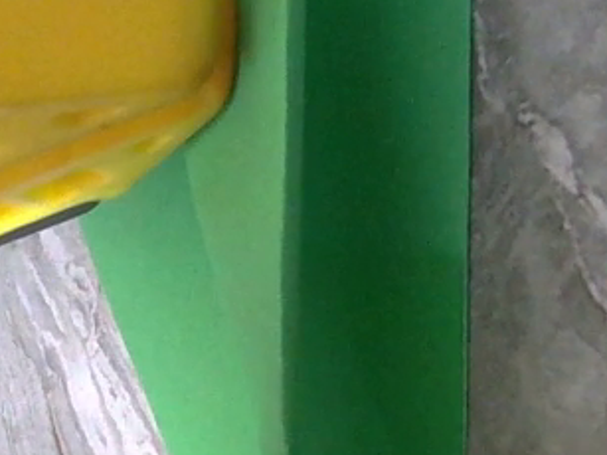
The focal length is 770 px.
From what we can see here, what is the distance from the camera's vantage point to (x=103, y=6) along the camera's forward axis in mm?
72

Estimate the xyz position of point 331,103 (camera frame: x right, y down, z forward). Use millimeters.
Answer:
(3, -16, 103)

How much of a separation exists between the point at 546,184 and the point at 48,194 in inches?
2.43

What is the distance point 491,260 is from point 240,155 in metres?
0.03

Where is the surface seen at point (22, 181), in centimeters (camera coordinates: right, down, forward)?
(-3.3, -0.5, 8.9)

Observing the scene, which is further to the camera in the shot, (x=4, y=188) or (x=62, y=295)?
(x=62, y=295)

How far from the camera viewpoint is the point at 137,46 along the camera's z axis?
0.244 ft

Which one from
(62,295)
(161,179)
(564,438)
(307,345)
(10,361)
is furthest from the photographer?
(10,361)

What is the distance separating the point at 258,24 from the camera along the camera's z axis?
91 millimetres

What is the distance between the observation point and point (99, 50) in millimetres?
72

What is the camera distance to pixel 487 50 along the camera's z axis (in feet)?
0.30

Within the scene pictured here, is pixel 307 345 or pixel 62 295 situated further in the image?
pixel 62 295

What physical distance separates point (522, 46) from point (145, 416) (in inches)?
4.02

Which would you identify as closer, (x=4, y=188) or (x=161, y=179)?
(x=4, y=188)

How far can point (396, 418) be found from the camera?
96mm

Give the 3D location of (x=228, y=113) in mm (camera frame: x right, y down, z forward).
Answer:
(-9, -14, 95)

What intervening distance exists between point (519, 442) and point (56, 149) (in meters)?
0.06

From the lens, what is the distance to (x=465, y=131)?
0.299 feet

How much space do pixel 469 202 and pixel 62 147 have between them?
47mm

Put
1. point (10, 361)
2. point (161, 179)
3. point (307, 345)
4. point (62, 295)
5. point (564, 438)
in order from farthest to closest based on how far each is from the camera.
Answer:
point (10, 361) → point (62, 295) → point (161, 179) → point (307, 345) → point (564, 438)

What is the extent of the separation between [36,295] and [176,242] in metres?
0.08

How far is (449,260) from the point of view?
0.09 metres

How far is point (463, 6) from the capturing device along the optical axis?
91 mm
